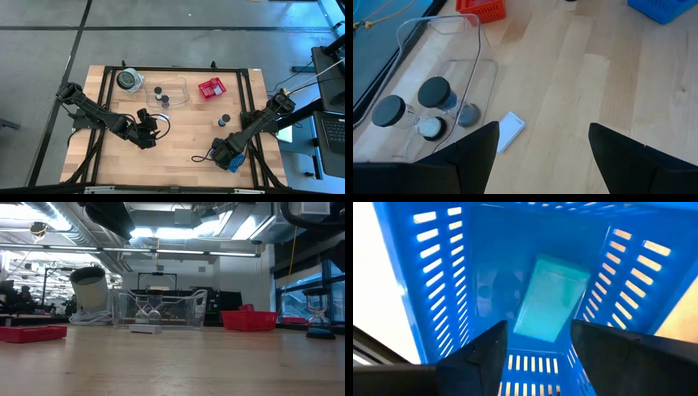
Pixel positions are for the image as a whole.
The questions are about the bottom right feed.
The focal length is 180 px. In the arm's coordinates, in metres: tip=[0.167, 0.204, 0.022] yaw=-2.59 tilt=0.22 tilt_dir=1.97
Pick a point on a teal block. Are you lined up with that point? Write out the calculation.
Teal block: pixel (549, 299)
Where the gripper would land: (540, 311)
Error right in the image ≈ 0.005 m
Error up in the image ≈ 0.011 m
Image right, in the arm's axes = (cos(yaw), sin(yaw)) = (cos(-2.59), sin(-2.59)) = (-0.852, -0.524)
Image up, in the arm's axes = (-sin(yaw), cos(yaw)) = (0.524, -0.852)
Move = error right * image right + error up * image up = 0.005 * (-0.852, -0.524) + 0.011 * (0.524, -0.852) = (0.002, -0.012) m
Goal = tip + move = (0.167, 0.204) + (0.002, -0.012) = (0.169, 0.192) m
Length of the move = sqrt(0.002^2 + (-0.012)^2) = 0.012 m
Lined up (within 0.02 m)? 0.012 < 0.02, so yes
